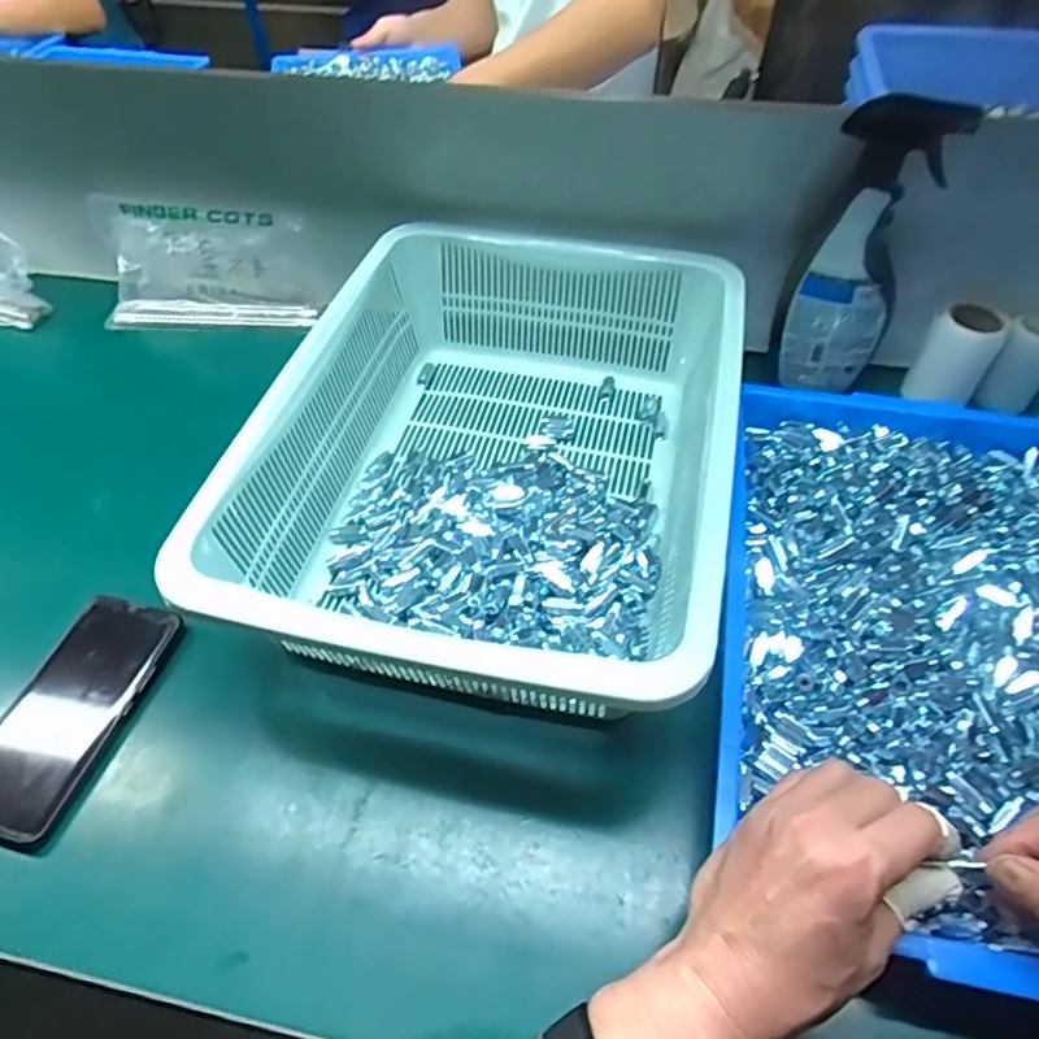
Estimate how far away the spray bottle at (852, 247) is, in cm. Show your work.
Opposite edges: (924, 97), (790, 388)
Actual size ≈ 26.0 cm
Apparent size = √((924 − 790)² + (388 − 97)²) = 320 px
Focal length ≈ 730 px
Depth = focal length × actual size ÷ apparent size = 730 × 26.0 ÷ 320 = 59.3 cm
